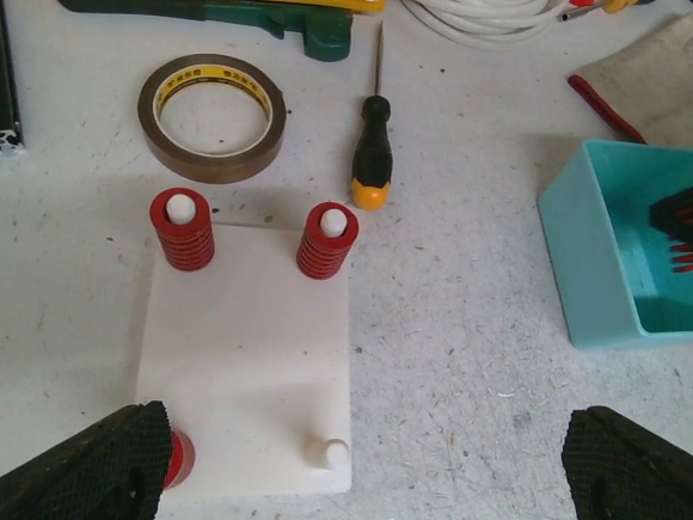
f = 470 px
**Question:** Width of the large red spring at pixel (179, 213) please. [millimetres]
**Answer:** 26 mm

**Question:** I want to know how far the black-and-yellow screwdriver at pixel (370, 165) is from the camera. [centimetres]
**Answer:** 32.8 cm

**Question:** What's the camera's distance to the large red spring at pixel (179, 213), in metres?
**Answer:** 0.236 m

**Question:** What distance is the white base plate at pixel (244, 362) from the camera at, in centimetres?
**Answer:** 27.0 cm

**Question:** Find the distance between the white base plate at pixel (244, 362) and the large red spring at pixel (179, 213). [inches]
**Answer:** 3.6 in

